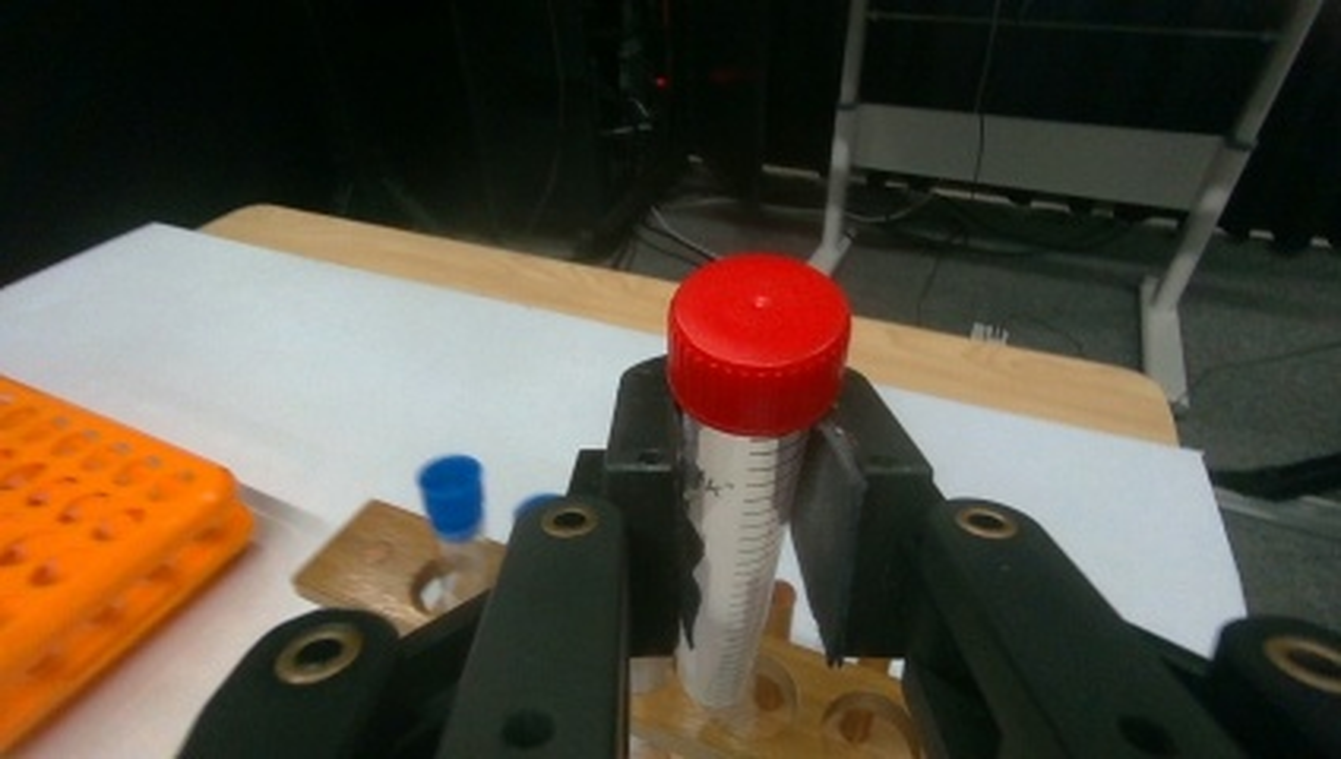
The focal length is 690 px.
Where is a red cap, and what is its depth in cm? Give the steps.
Location: (760, 317)
Opposite edges: (759, 254), (759, 434)
Size in pixels = 434 − 254 = 180 px
Real size ≈ 1.9 cm
Depth = focal length × real size ÷ size in pixels = 690 × 1.9 ÷ 180 = 7.3 cm
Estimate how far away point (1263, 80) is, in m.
1.214
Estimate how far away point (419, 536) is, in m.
0.212
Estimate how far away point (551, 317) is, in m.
0.468
